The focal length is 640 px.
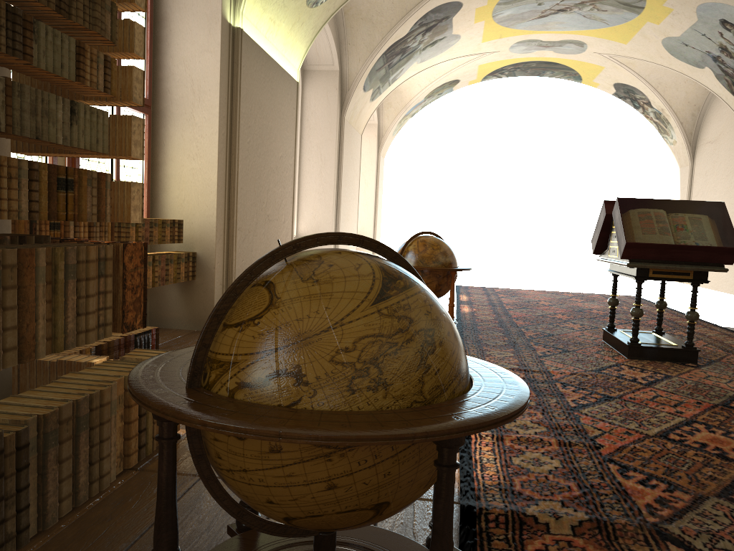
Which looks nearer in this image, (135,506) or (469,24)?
(135,506)

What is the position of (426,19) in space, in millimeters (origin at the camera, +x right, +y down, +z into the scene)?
(1459, -6559, 15497)

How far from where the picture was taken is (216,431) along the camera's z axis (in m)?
1.53

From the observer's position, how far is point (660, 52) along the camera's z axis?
18.3 metres

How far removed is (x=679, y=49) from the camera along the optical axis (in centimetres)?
1751

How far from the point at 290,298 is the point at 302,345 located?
0.16m

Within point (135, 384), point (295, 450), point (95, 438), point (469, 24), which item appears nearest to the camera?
point (295, 450)

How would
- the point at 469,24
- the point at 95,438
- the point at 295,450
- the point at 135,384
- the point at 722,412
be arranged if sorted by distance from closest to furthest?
the point at 295,450, the point at 135,384, the point at 95,438, the point at 722,412, the point at 469,24

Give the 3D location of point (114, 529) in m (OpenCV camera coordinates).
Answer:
(-1.18, 1.13, 2.97)

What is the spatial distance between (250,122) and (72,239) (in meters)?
5.05

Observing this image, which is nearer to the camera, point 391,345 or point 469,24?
point 391,345

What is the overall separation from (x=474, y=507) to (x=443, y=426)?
1897mm

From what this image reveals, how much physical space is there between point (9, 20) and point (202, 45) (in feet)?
17.7

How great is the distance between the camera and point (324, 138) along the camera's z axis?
1578 cm

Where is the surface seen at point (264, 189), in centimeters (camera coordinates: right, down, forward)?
(-159, -152, 982)

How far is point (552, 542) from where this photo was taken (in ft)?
9.87

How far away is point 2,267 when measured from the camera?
3017mm

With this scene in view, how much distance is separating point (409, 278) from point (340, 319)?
34 centimetres

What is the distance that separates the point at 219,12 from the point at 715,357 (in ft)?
24.9

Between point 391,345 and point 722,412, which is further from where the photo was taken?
point 722,412

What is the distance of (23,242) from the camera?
375 cm

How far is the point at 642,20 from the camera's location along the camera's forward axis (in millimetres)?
16782

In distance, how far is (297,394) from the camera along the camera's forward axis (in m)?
1.67
